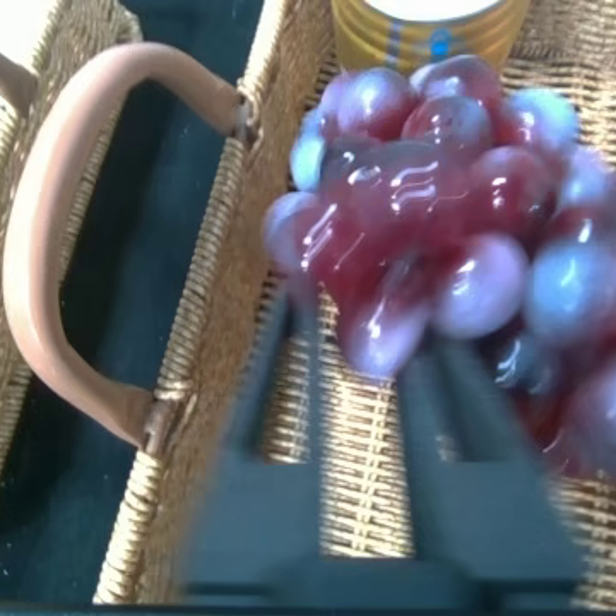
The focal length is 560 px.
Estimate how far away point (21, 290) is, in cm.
12.5
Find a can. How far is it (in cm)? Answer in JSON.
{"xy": [401, 35], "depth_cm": 17.0}
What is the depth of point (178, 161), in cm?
27.0
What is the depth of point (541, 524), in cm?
7.9
